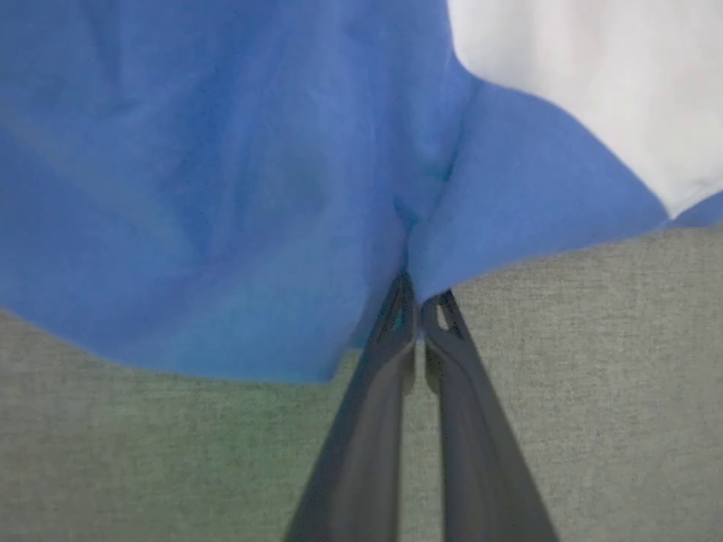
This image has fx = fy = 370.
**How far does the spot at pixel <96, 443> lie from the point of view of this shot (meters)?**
about 0.115 m

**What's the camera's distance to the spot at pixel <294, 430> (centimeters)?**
about 11.8 cm

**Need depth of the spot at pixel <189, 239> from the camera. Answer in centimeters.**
about 10.3 cm

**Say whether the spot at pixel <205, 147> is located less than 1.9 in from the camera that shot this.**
no

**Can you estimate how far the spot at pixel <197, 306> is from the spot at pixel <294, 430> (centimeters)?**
about 4.8 cm

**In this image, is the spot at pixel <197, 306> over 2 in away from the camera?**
yes

